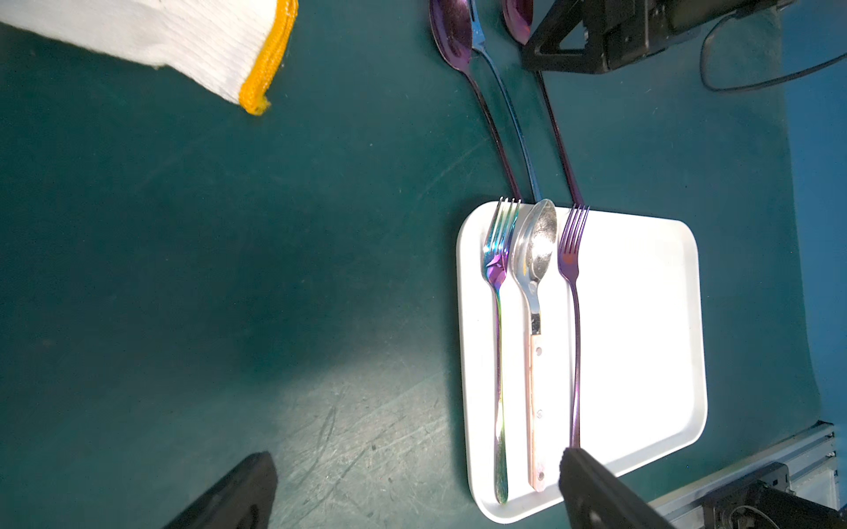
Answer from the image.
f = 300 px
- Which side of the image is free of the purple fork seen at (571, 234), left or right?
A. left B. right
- A.
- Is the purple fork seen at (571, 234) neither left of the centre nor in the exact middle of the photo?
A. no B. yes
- B.
